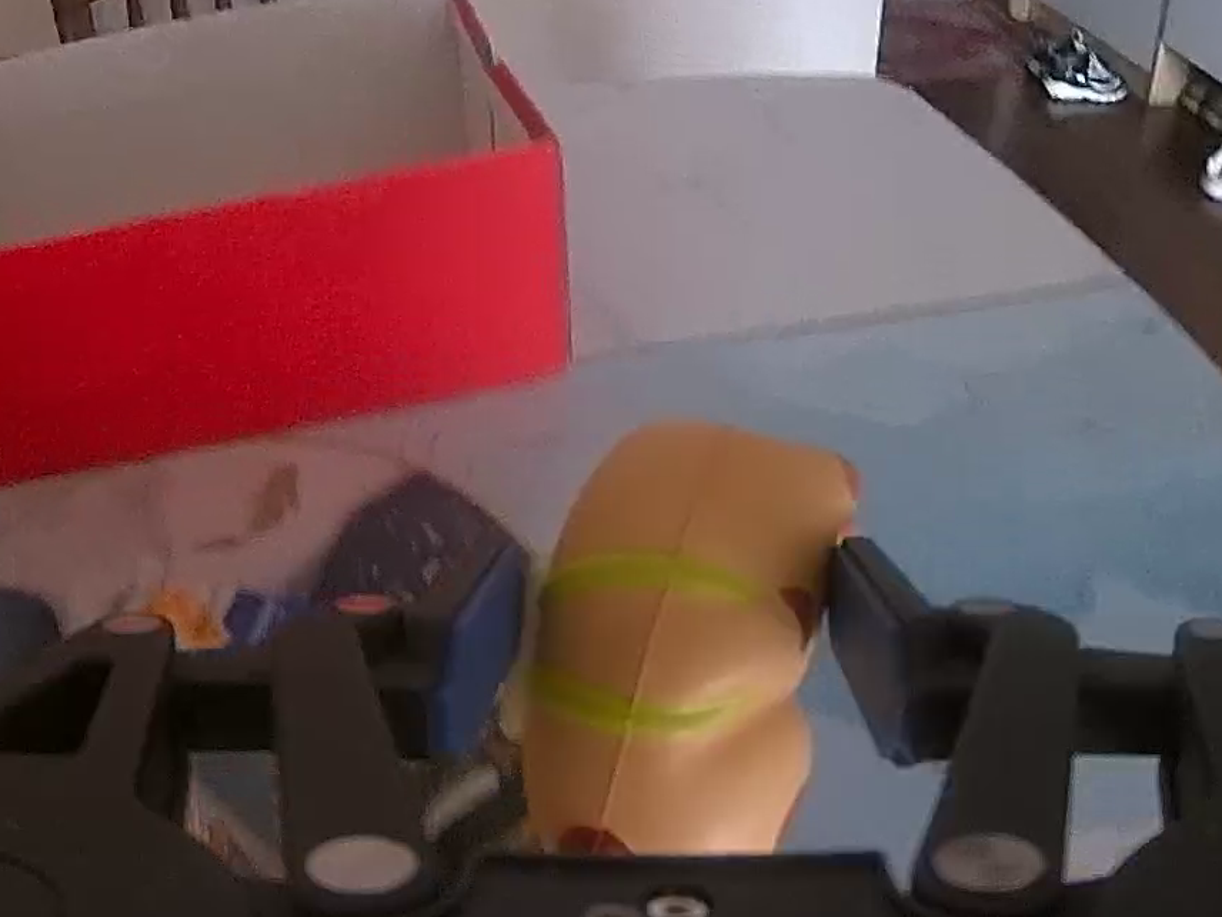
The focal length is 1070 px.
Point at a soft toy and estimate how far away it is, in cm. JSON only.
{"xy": [691, 562], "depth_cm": 12.7}
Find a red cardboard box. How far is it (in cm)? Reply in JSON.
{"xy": [263, 220], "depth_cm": 34.7}
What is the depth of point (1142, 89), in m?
2.633
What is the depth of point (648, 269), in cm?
51.2
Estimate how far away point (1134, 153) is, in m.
2.386
